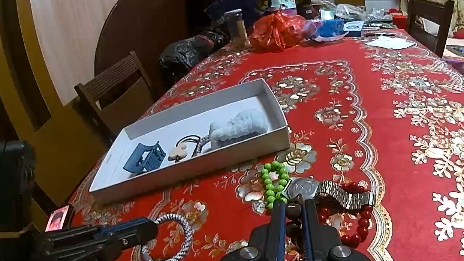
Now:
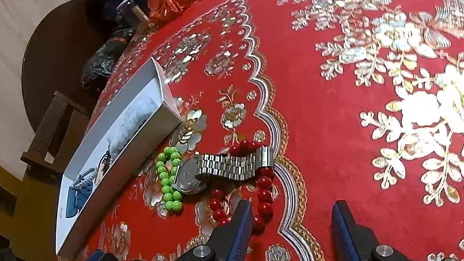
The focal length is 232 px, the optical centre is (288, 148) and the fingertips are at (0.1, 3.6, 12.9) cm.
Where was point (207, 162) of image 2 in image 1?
[329, 187]
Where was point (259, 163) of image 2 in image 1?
[366, 201]
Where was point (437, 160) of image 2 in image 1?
out of view
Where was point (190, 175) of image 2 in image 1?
[305, 191]
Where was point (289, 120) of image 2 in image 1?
[386, 181]
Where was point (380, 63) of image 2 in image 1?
[451, 165]
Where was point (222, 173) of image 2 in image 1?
[338, 199]
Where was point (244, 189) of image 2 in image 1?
[346, 215]
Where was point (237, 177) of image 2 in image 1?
[344, 206]
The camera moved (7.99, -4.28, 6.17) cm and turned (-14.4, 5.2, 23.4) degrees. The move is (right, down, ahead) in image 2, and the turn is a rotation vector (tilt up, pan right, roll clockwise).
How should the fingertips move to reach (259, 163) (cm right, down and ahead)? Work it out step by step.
In image 1: (366, 201)
Lens distortion: too large to triangulate
Depth ≈ 16.0 cm
Right of the camera = (x - centre x) * depth / focal length = (259 - 288) * 16.0 / 232 = -2.0 cm
Down from the camera = (y - centre y) * depth / focal length = (163 - 148) * 16.0 / 232 = 1.0 cm
Offset = (right, down, depth) - fingertips = (-2.0, 1.0, 16.0) - (0.1, 3.6, 12.9) = (-2.1, -2.6, 3.1) cm
Between the fingers? no
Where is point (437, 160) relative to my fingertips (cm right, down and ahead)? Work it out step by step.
In image 1: out of view, so can't triangulate
Depth ≈ 12.2 cm
Right of the camera ≈ 9.3 cm
Down from the camera ≈ 0.7 cm
Offset = (right, down, depth) - fingertips = (9.3, 0.7, 12.2) - (0.1, 3.6, 12.9) = (9.2, -2.9, -0.7) cm
Between the fingers? no
